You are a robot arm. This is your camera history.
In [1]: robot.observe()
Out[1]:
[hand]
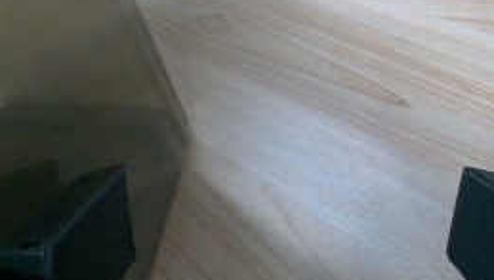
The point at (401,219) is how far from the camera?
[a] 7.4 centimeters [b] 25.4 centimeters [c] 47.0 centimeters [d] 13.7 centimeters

[d]

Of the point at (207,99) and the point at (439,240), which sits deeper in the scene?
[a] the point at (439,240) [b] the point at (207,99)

[b]

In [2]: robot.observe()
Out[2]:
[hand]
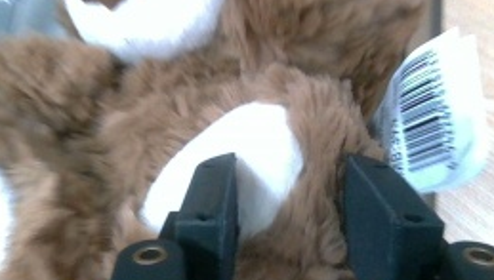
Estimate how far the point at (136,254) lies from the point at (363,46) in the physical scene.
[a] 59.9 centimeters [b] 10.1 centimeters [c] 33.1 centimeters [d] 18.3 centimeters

[b]

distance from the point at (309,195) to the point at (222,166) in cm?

2.6 centimeters

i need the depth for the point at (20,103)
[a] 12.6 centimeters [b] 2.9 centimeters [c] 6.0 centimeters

[a]

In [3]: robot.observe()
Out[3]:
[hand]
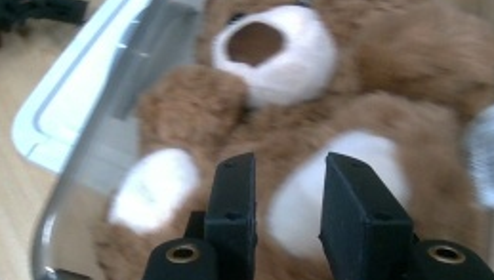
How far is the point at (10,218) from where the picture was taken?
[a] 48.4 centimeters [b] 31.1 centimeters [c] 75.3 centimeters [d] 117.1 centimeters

[b]

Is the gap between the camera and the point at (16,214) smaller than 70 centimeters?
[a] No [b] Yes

[b]

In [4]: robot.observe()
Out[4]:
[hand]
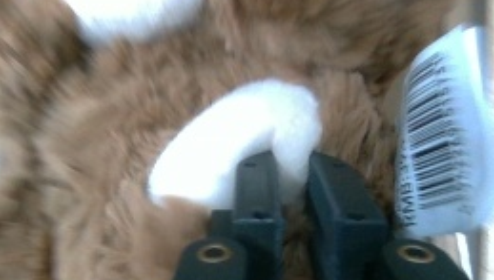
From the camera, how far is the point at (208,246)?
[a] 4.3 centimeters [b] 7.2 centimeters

[b]

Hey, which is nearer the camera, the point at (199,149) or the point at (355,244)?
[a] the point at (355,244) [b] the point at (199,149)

[a]

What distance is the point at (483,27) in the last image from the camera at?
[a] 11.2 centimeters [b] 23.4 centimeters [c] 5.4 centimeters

[b]

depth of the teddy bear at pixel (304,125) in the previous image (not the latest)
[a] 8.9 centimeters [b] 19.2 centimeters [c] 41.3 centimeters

[b]

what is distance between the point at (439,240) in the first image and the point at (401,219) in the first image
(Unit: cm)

1.3 centimeters

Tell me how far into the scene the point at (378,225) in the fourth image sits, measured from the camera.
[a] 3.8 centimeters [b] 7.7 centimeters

[b]

